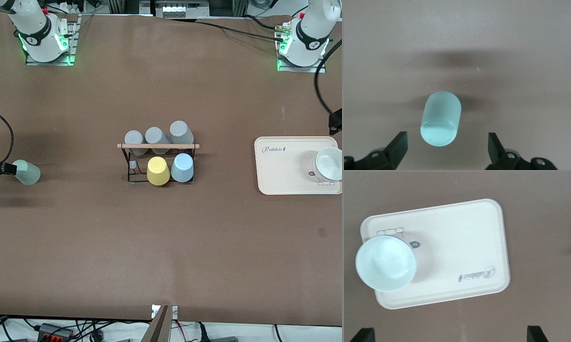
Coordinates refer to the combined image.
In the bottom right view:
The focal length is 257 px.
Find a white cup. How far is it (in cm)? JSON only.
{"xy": [385, 263], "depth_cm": 55.6}
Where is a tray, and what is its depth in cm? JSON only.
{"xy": [466, 239], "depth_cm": 57.2}
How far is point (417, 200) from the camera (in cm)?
54.8
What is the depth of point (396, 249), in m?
0.549
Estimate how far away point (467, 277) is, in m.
0.591
